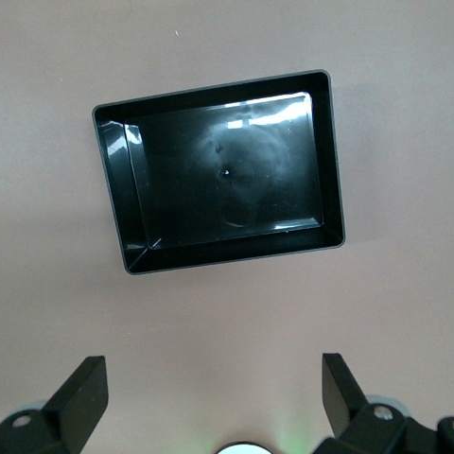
[request] In the gripper's own frame, what's the up/down move from the current aim to the box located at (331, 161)? Measure in centimeters.
[reply] 11.4cm up
[request] What lateral correction lines the TCP up with the box? Measure in centimeters.
[reply] 14.9cm to the right
[request] Looking down the gripper's axis, how far ahead of the tips is the box? Measure in centimeters.
[reply] 38.4cm
